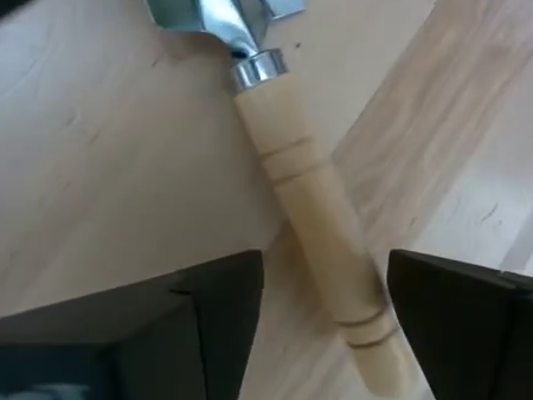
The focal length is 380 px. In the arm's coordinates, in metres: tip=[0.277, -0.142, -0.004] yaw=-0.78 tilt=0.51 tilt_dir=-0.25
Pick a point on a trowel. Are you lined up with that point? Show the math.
Trowel: at (230, 11)
Where the gripper would land: (327, 269)
Error right in the picture ≈ -0.027 m
Error up in the picture ≈ 0.067 m
Picture right, in the arm's axes = (cos(yaw), sin(yaw)) = (cos(-0.78), sin(-0.78)) = (0.711, -0.703)
Picture up, in the arm's axes = (-sin(yaw), cos(yaw)) = (0.703, 0.711)
Move = error right × picture right + error up × picture up = -0.027 × (0.711, -0.703) + 0.067 × (0.703, 0.711) = (0.028, 0.067) m
Target = tip + move = (0.277, -0.142) + (0.028, 0.067) = (0.305, -0.075) m
Length of the move = √(0.028² + 0.067²) = 0.073 m
Lined up (within 0.02 m)? 0.073 ≥ 0.02, so no
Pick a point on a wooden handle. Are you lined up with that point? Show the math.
Wooden handle: at (308, 186)
Where the gripper would land: (327, 269)
Error right in the picture ≈ -0.007 m
Error up in the picture ≈ 0.024 m
Picture right, in the arm's axes = (cos(yaw), sin(yaw)) = (cos(-0.78), sin(-0.78)) = (0.711, -0.703)
Picture up, in the arm's axes = (-sin(yaw), cos(yaw)) = (0.703, 0.711)
Move = error right × picture right + error up × picture up = -0.007 × (0.711, -0.703) + 0.024 × (0.703, 0.711) = (0.012, 0.022) m
Target = tip + move = (0.277, -0.142) + (0.012, 0.022) = (0.289, -0.120) m
Length of the move = √(0.012² + 0.022²) = 0.025 m
Lined up (within 0.02 m)? 0.025 ≥ 0.02, so no
